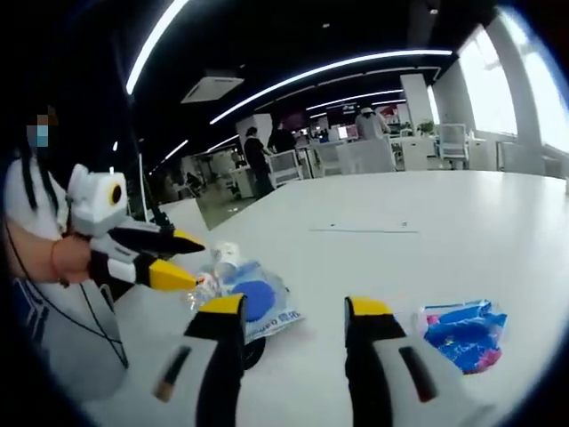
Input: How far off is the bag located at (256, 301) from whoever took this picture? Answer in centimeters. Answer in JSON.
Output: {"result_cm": 29.1}
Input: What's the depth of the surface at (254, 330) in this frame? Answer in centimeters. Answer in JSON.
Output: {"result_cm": 21.8}
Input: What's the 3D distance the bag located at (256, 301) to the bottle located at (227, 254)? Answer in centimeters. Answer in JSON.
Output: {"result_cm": 14.9}
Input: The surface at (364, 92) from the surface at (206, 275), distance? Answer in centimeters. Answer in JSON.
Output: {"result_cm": 587.2}
